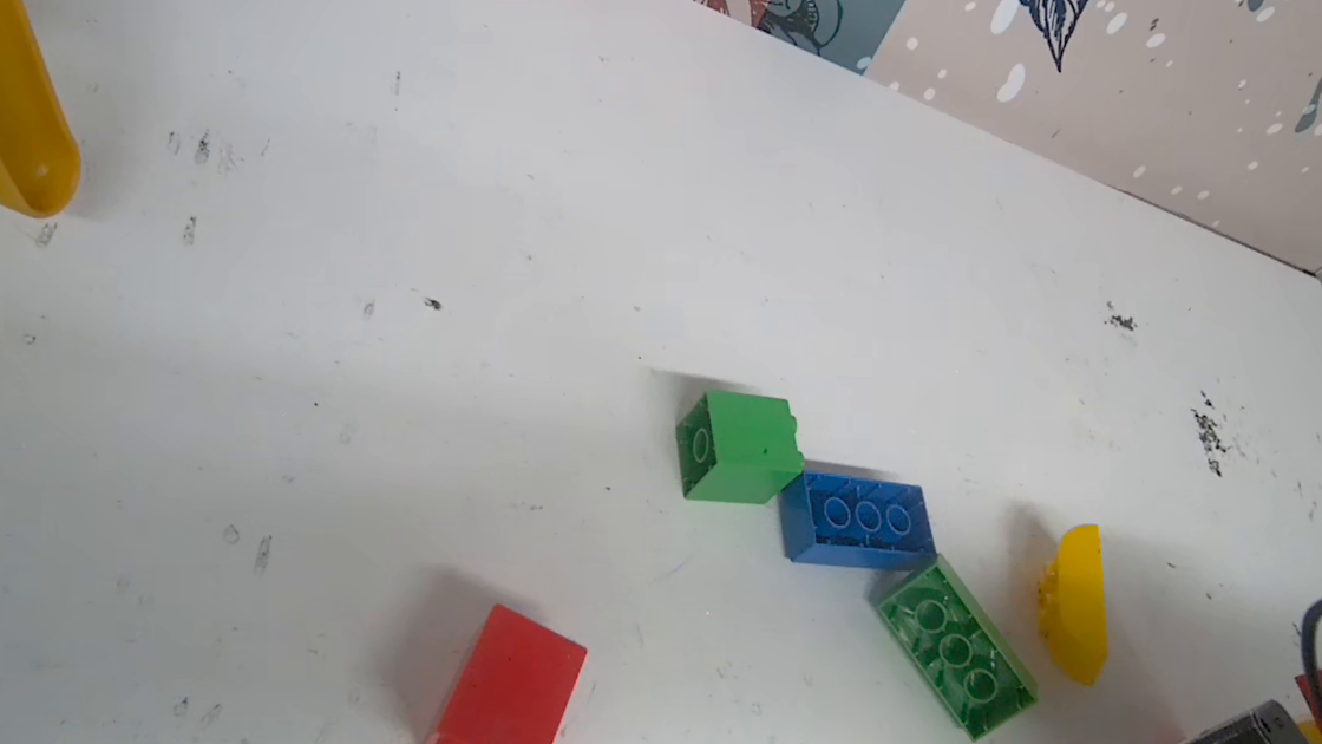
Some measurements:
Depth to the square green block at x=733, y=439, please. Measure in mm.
about 310 mm
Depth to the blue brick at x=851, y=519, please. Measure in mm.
about 335 mm
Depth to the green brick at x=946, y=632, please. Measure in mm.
about 331 mm
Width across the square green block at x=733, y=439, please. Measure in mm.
about 48 mm
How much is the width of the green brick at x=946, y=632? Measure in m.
about 0.035 m
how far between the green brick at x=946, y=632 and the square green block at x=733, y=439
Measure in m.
about 0.118 m
